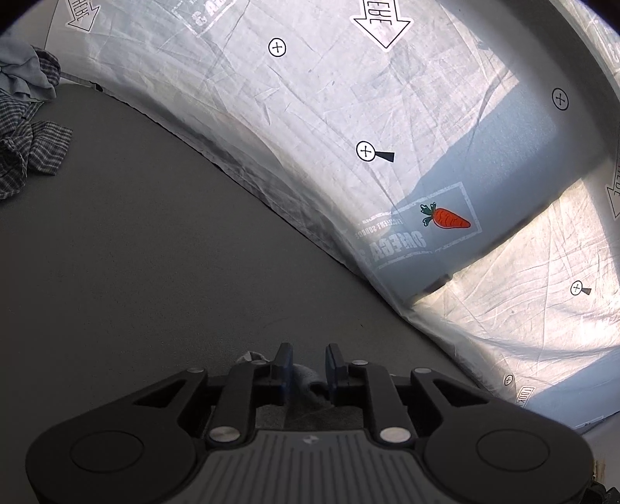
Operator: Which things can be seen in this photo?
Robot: A white printed plastic sheet, a dark grey surface, some checked and grey cloth, and a black gripper are in view.
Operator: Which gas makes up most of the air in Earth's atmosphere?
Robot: Nitrogen makes up most of the air in Earth's atmosphere.
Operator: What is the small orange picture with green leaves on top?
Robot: It is a printed carrot.
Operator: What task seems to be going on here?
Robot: Possibly handling pieces of cloth
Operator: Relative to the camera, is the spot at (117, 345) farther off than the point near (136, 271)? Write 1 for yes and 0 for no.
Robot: 0
